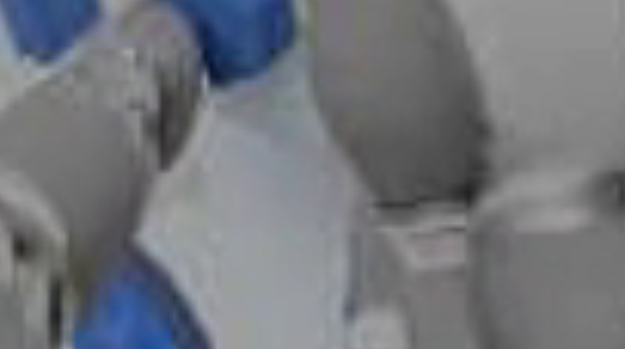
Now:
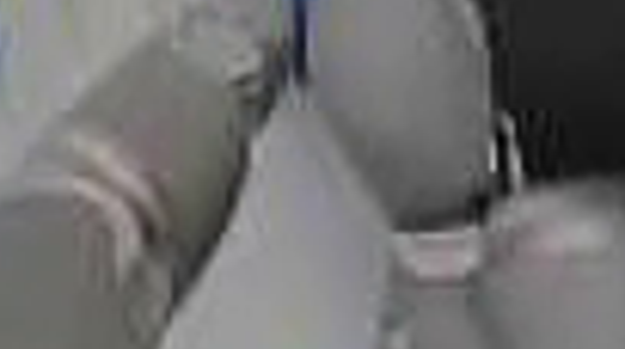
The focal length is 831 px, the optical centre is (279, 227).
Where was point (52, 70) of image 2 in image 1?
hidden
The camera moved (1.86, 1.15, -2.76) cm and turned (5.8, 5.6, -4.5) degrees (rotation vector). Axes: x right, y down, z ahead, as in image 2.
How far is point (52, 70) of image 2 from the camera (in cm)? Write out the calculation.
Match in image 1: hidden, so can't triangulate
Depth ≈ 18.9 cm
